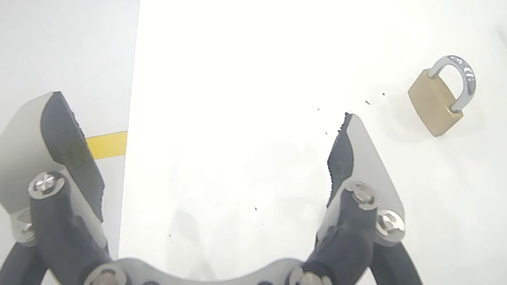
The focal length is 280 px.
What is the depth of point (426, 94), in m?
0.225
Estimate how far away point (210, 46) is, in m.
0.309
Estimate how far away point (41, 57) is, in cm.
153.0
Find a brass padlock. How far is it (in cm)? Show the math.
Position in the image: (440, 102)
Endpoints: (424, 69), (462, 113)
Size in pixels = √((462 − 424)² + (113 − 69)²) = 58 px
True size ≈ 4.5 cm
Depth = focal length × true size ÷ size in pixels = 280 × 4.5 ÷ 58 = 21.7 cm
